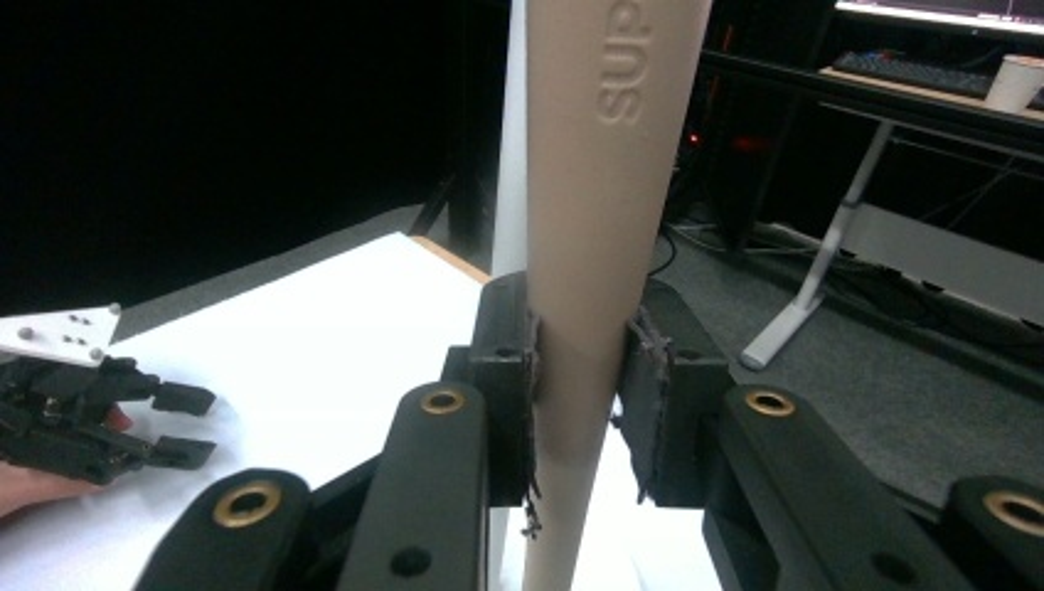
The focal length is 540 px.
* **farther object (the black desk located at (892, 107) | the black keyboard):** black keyboard
